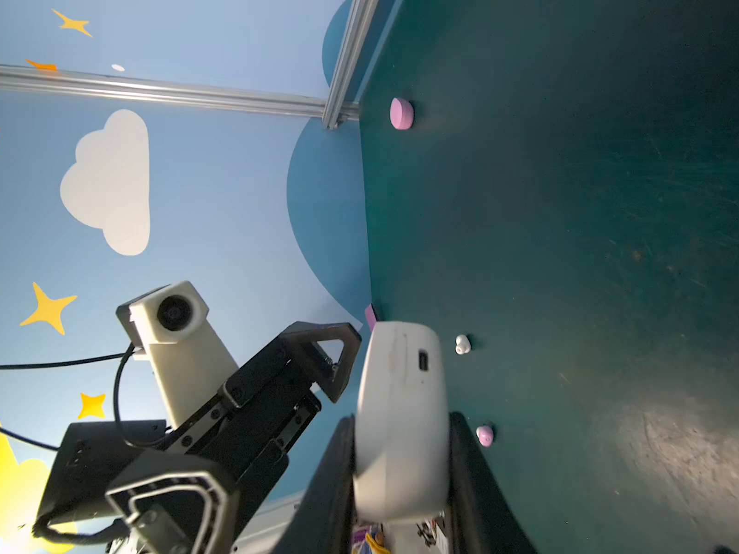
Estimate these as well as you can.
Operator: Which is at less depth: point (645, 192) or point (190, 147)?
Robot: point (645, 192)
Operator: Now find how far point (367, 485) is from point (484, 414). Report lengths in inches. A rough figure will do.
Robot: about 14 inches
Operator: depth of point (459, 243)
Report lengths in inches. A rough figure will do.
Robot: about 16 inches
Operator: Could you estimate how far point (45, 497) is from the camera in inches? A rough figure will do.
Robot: about 7 inches
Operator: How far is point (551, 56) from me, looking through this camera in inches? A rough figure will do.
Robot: about 9 inches
